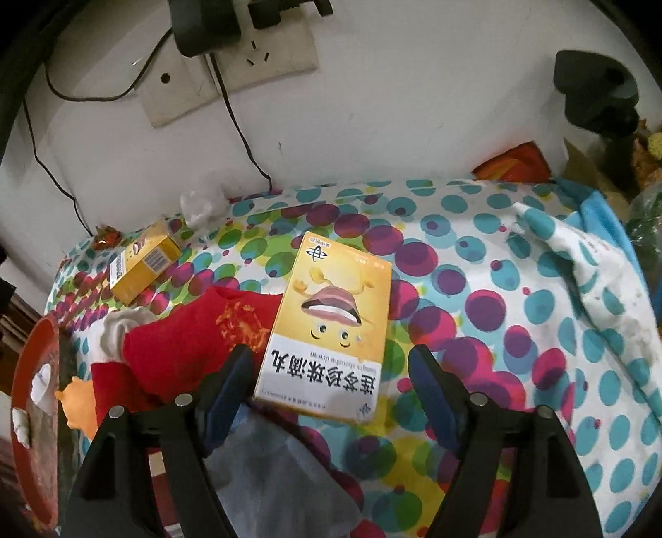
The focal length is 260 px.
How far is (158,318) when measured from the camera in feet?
0.602

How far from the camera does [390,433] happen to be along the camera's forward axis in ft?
0.354

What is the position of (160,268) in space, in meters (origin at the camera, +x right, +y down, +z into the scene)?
(-0.168, -0.013, 0.212)

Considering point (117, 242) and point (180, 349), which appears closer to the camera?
point (180, 349)

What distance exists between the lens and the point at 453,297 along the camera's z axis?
143mm

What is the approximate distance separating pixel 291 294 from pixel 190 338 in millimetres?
62

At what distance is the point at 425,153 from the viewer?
7.75 inches

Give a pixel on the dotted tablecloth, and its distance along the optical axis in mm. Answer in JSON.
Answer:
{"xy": [476, 232], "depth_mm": 167}

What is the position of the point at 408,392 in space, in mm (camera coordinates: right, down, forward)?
(40, 57, 118)

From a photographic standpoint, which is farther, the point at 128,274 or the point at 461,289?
the point at 128,274

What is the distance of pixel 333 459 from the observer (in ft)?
0.344

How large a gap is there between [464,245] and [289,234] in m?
0.136

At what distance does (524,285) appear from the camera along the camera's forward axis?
13.5 centimetres

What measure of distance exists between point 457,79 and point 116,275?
353mm

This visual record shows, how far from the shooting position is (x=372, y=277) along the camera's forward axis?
127 mm

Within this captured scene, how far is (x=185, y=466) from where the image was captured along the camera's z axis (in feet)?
0.141

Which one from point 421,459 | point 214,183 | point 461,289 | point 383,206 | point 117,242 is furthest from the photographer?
point 117,242

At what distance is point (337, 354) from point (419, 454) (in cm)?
6.8
